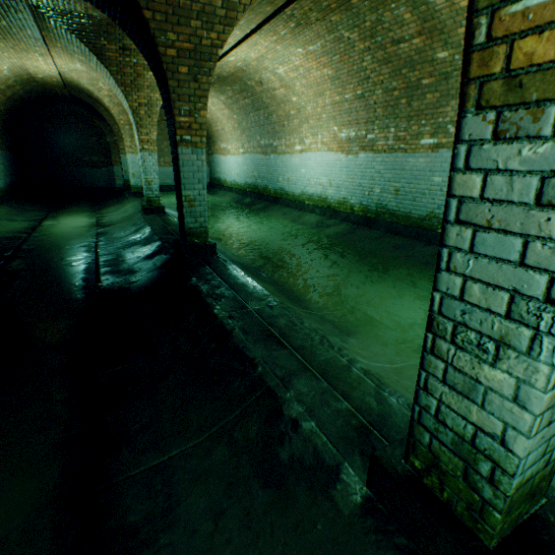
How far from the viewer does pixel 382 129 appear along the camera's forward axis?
7.39m

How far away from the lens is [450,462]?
1376 millimetres

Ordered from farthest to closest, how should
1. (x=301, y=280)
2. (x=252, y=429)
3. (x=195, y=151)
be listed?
(x=301, y=280), (x=195, y=151), (x=252, y=429)

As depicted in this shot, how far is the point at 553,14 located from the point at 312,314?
3434 millimetres

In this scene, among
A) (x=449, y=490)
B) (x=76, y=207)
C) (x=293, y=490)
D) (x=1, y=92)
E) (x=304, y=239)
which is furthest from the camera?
(x=76, y=207)

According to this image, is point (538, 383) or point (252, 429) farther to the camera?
point (252, 429)

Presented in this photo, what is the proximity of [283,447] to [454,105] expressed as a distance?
21.6ft

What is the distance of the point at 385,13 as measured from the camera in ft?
18.0

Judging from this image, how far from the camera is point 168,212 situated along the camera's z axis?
10.6m

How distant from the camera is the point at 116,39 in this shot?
6.79 m

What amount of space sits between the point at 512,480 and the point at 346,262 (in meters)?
5.95

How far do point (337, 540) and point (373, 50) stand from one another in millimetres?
7858

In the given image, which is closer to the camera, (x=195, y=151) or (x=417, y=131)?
(x=195, y=151)

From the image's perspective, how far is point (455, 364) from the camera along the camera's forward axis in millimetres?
1270

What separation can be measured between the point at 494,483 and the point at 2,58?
42.7ft

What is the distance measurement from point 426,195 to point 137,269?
6064mm

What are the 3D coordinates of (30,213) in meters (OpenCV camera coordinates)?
(-9.16, -2.40, 11.27)

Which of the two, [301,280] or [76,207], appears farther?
[76,207]

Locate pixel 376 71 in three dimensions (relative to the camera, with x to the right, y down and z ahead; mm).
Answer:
(2144, -4512, 6746)

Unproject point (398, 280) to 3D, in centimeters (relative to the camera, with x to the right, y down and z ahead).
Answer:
(224, 5, 596)

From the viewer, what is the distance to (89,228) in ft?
31.9

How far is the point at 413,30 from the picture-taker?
550 cm

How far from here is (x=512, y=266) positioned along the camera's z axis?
1025 millimetres
